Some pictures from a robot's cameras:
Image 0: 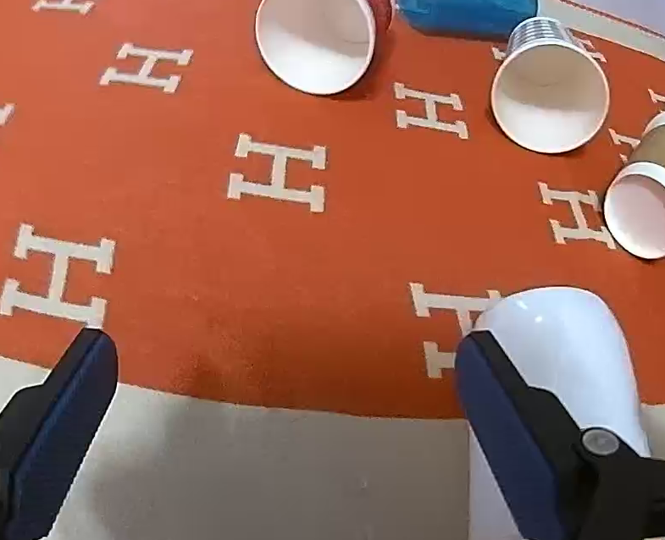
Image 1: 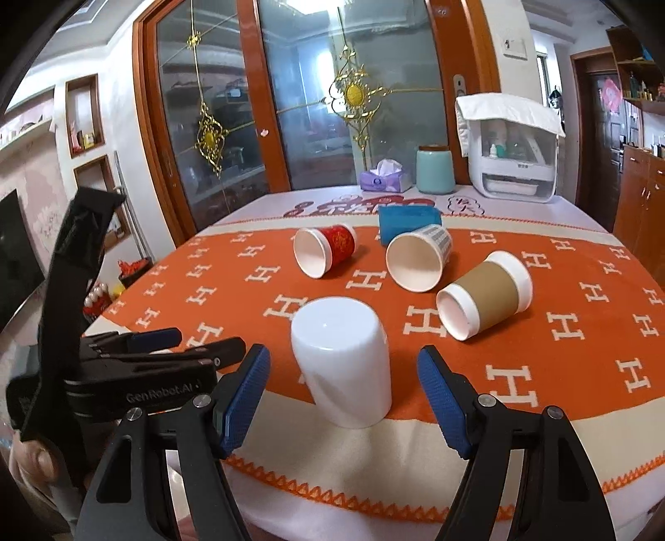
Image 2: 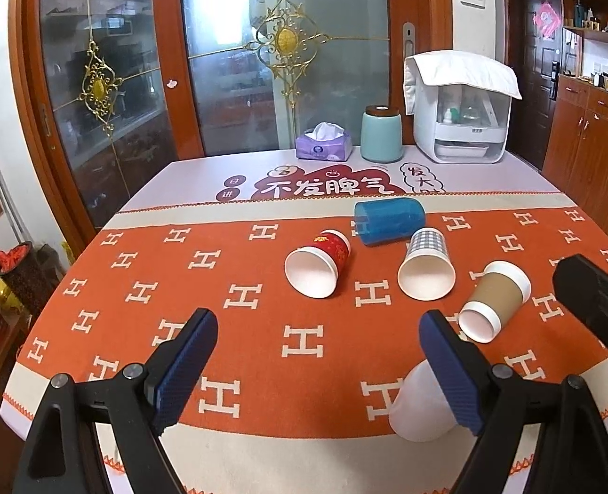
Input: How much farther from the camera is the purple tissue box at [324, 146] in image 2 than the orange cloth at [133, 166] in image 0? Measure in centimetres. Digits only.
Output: 48.8
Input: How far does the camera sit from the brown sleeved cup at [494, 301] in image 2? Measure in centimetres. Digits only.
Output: 27.1
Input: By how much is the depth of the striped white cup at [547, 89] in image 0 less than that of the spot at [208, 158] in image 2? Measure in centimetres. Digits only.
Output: 57.8
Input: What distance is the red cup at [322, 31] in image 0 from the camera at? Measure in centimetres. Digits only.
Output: 27.6
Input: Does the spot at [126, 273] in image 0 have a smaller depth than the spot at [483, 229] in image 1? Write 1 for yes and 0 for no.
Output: 1
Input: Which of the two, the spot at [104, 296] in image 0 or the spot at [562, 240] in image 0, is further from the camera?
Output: spot at [562, 240] in image 0
